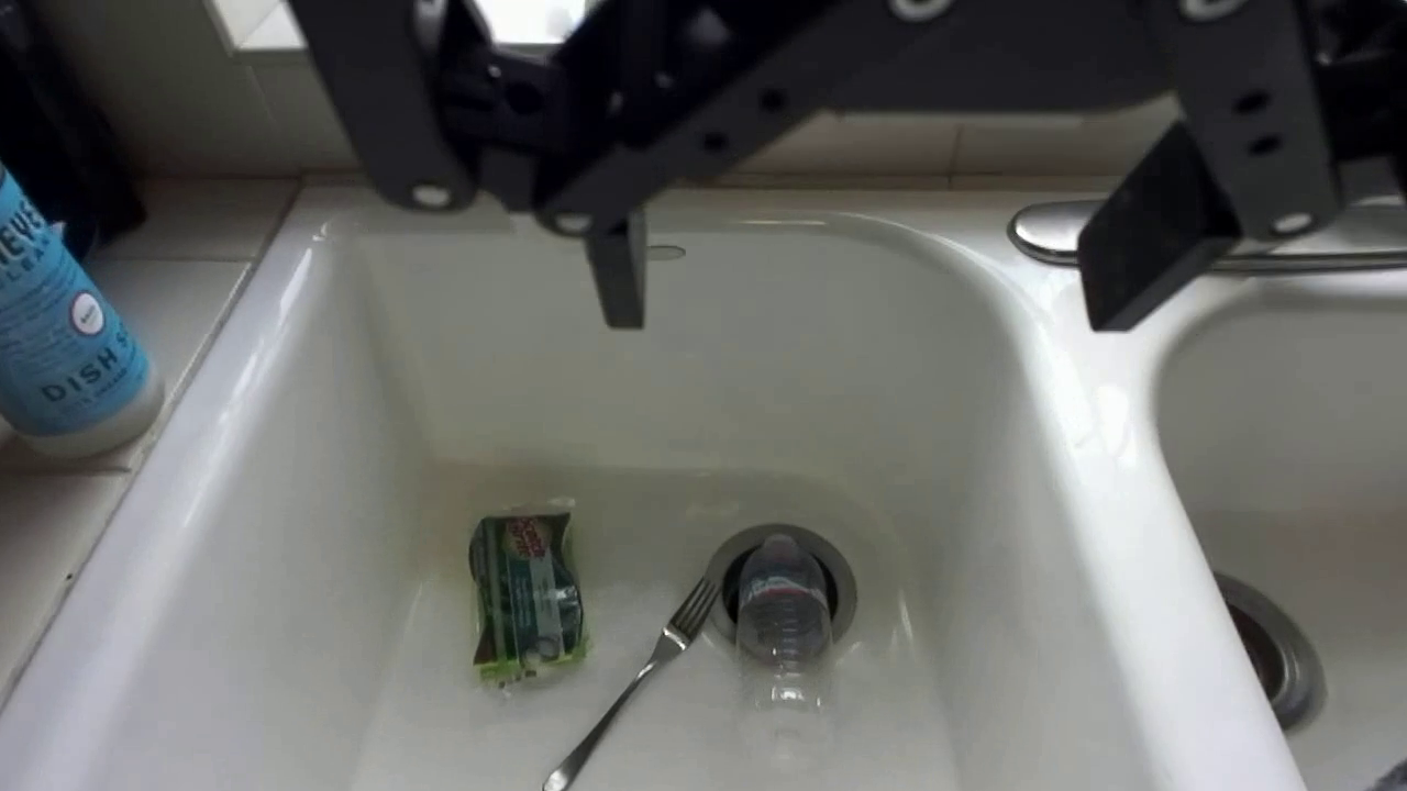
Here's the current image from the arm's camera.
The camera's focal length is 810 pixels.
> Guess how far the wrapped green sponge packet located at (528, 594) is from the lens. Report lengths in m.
0.39 m
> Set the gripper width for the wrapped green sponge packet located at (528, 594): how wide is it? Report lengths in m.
0.05 m
